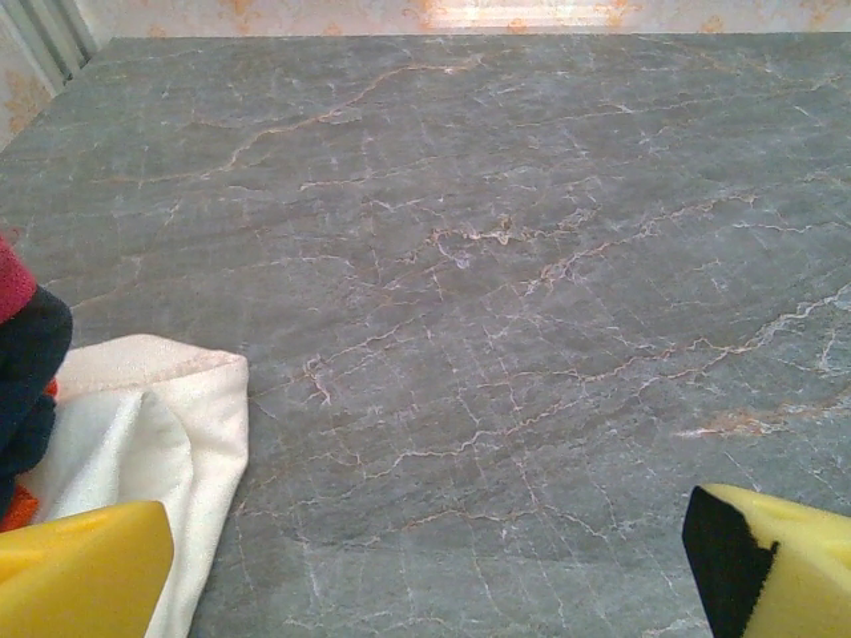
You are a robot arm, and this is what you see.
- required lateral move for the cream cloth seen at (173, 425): left
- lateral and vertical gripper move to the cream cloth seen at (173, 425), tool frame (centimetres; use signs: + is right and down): (-8.1, 3.1)
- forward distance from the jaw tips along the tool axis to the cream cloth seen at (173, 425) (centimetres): 6.5
